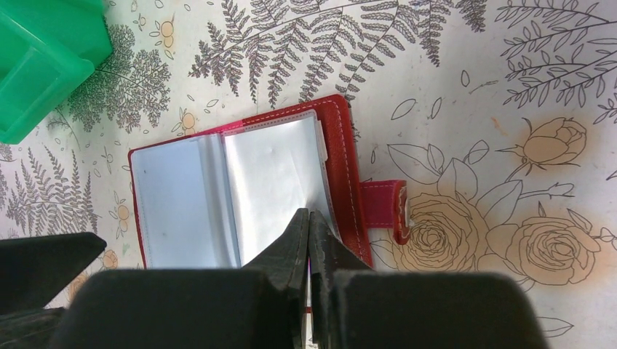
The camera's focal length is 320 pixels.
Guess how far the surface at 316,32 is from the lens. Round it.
15 centimeters
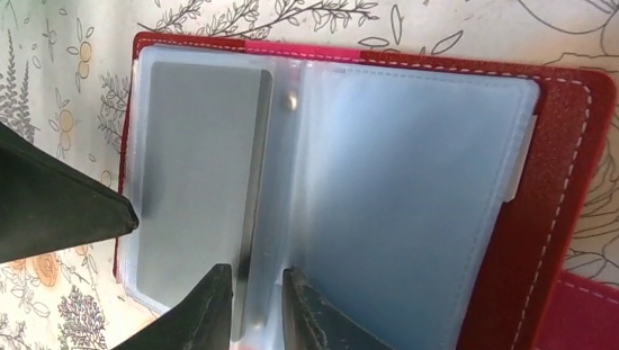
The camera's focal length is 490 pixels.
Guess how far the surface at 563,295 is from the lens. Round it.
11 centimeters
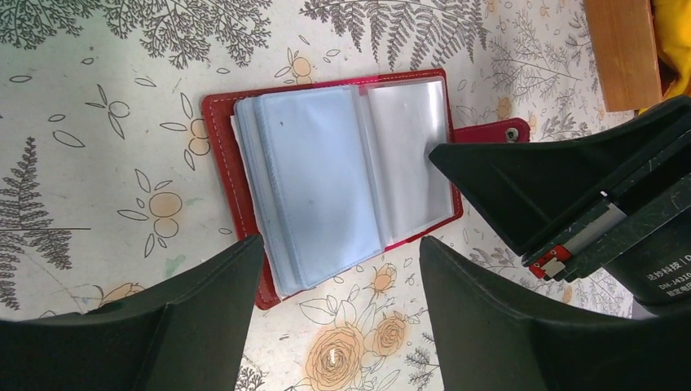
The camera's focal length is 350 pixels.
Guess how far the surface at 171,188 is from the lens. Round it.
15 centimeters
